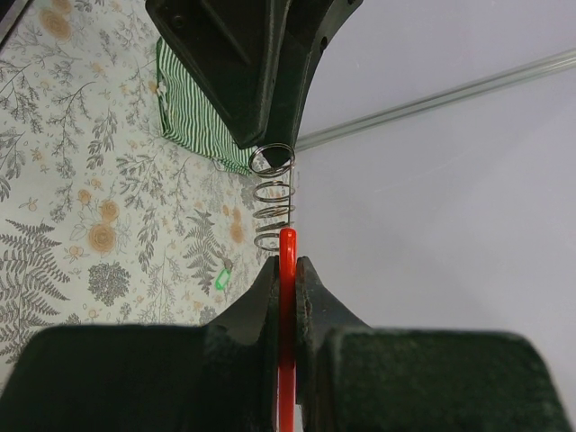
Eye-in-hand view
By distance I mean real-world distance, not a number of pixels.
distance from pixel (x=355, y=28) to pixel (x=181, y=166) is roughly 51.1 centimeters
The depth at pixel (x=242, y=186) is 80.3 centimeters.
From the camera's viewpoint, the closer of pixel (x=528, y=172) and pixel (x=181, y=166) is pixel (x=181, y=166).
